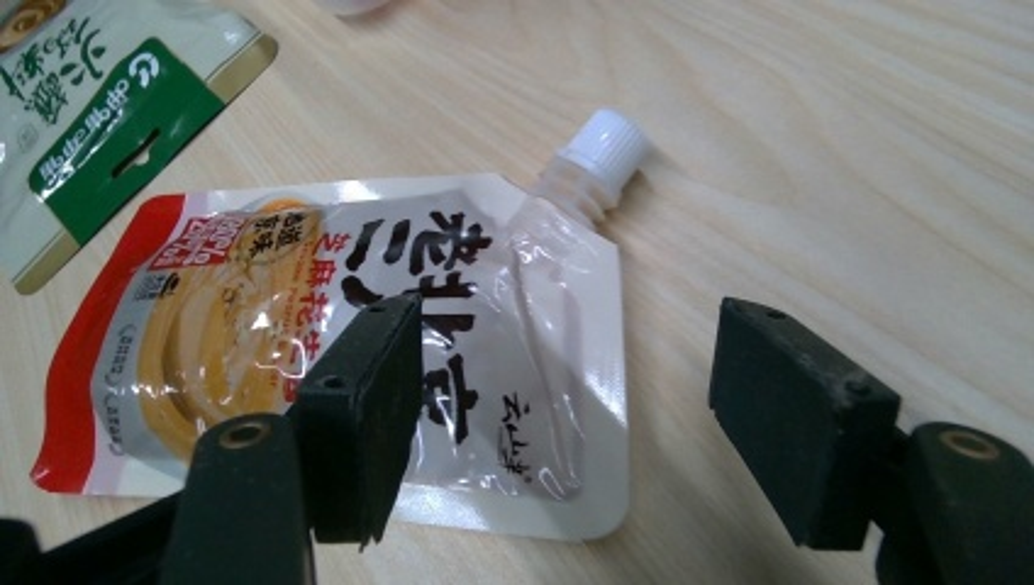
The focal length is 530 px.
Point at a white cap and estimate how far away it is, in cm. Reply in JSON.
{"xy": [608, 149], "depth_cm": 12.8}
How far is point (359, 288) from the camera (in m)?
0.126
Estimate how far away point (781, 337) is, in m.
0.076
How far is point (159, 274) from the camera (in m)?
0.151
